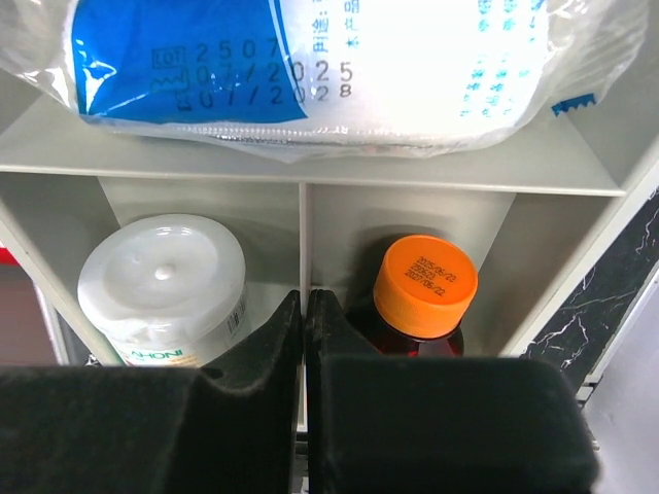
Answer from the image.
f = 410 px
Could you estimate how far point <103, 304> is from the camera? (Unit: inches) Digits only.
4.0
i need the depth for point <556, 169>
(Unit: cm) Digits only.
8.9
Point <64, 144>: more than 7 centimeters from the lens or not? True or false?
true
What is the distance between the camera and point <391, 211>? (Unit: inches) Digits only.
5.4
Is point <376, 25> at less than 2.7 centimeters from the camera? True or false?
false
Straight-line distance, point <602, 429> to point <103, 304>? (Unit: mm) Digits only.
550
